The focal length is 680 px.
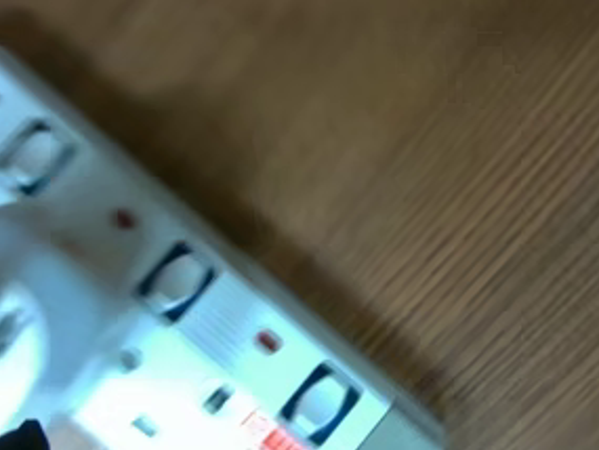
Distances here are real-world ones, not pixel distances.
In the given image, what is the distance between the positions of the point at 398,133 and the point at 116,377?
10.8cm

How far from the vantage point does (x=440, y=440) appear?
7.89 inches

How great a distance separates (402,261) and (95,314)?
88 mm

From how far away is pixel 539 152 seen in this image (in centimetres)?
19.2

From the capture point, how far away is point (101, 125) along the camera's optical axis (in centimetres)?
22.0

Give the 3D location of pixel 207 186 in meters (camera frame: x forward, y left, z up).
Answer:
(0.216, 0.028, 0.012)

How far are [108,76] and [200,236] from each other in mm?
59

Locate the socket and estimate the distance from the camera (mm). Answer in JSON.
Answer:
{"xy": [133, 324], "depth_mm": 195}

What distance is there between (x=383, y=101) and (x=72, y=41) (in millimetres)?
98

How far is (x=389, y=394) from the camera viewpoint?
0.200 meters

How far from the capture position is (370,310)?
0.691 ft

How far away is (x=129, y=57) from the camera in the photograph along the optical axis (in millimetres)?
215

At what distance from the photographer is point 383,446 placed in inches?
7.67

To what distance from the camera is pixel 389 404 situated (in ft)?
0.647

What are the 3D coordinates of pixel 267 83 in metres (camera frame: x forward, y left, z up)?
(0.207, 0.009, 0.043)
